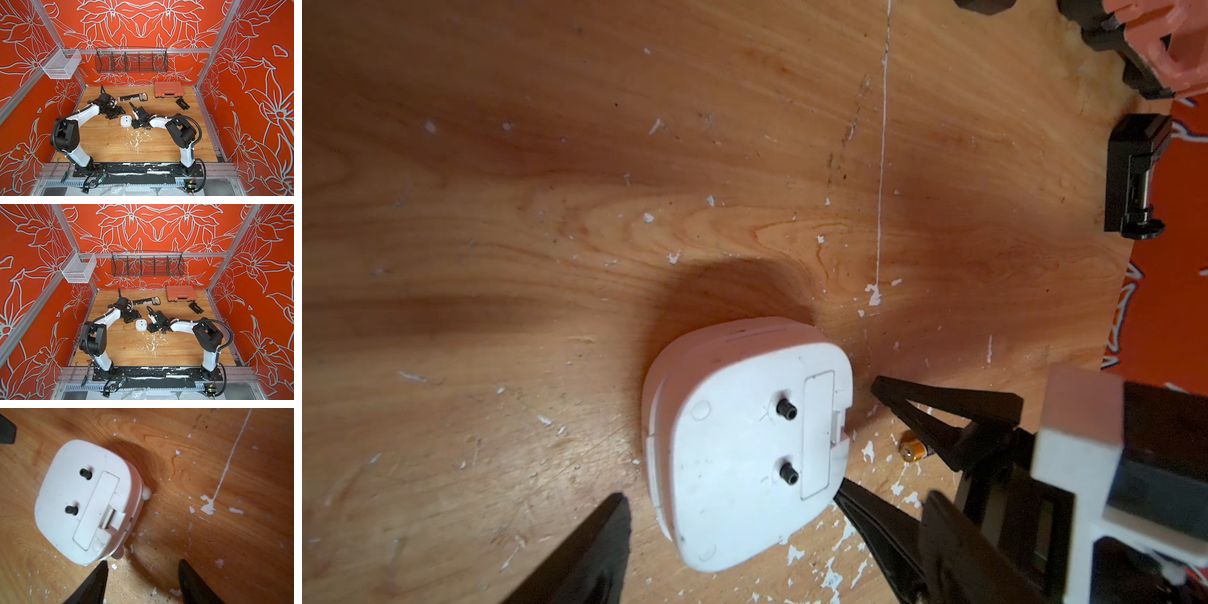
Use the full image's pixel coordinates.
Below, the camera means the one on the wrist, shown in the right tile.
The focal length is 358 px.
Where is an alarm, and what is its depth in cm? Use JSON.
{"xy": [744, 446], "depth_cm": 13.8}
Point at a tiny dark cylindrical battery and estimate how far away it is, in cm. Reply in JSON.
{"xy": [914, 452], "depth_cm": 26.5}
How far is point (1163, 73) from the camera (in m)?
0.326
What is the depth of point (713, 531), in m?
0.138
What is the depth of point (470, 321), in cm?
11.5
